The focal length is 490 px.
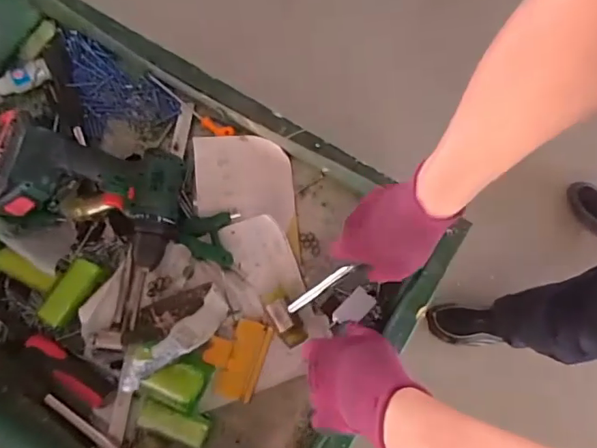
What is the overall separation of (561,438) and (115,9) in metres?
1.500

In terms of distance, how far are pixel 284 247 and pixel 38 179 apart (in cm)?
31.9

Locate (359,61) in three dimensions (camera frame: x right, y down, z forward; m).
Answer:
(0.167, -0.443, 1.324)

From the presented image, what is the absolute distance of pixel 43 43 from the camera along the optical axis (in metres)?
0.768

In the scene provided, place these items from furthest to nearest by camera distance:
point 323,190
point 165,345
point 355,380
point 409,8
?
point 409,8
point 323,190
point 165,345
point 355,380

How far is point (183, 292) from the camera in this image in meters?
0.639

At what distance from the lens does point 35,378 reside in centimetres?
63.6

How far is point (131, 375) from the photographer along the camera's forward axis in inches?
22.70

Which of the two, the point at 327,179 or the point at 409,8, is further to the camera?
the point at 409,8

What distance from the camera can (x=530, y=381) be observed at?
1.231 meters

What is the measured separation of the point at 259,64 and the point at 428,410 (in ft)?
3.753

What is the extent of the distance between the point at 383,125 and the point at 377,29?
0.885ft

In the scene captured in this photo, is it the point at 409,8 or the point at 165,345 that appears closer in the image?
the point at 165,345

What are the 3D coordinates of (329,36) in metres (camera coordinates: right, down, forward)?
(0.084, -0.495, 1.285)

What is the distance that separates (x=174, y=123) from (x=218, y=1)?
0.645m

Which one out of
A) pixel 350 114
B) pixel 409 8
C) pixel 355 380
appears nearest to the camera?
pixel 355 380

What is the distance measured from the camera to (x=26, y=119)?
628 millimetres

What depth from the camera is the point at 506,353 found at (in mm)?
1288

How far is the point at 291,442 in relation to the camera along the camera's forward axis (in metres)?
0.608

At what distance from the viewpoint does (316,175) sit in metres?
0.689

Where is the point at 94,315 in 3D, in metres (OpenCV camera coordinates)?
(-0.255, 0.114, 0.634)

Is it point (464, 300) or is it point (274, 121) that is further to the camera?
point (464, 300)
